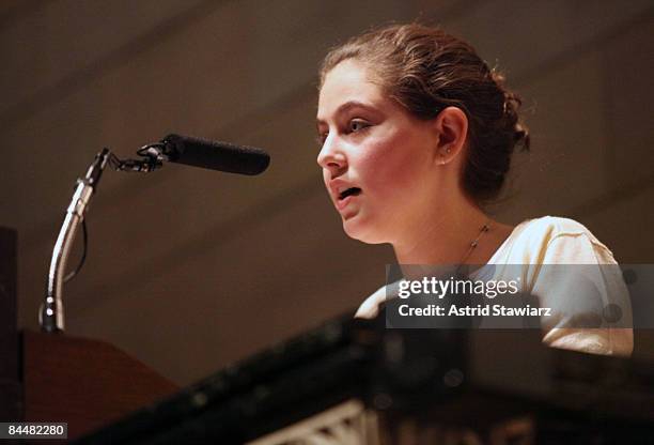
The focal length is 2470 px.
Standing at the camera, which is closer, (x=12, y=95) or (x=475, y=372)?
(x=475, y=372)

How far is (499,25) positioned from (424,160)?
3.33 m

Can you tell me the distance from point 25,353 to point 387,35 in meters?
1.54

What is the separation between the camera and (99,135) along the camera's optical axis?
977 cm

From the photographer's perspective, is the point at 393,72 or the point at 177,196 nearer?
the point at 393,72

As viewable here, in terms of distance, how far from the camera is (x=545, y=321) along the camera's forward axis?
3.64 meters

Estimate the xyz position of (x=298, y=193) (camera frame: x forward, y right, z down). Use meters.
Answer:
(9.02, -0.10, -0.11)

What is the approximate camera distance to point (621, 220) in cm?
764

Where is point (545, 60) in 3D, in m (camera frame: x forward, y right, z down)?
(8.01, 0.71, -0.52)

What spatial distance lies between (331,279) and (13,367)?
4.82 m

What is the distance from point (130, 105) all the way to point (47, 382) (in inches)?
224

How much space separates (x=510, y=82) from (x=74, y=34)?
8.56 feet

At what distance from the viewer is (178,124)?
9422 mm

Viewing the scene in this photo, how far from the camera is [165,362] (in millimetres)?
9242

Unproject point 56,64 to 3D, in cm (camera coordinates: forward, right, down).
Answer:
(1005, -110, -64)

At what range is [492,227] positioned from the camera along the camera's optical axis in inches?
190

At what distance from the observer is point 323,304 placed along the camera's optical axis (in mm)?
8711

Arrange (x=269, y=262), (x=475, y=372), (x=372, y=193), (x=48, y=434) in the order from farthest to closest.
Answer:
(x=269, y=262), (x=372, y=193), (x=48, y=434), (x=475, y=372)

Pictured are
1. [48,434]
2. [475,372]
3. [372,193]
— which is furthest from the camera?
[372,193]

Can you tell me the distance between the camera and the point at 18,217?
9937 millimetres

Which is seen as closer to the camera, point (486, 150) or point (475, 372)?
point (475, 372)

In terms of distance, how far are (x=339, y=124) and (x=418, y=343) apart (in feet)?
9.44

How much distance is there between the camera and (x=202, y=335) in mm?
9141
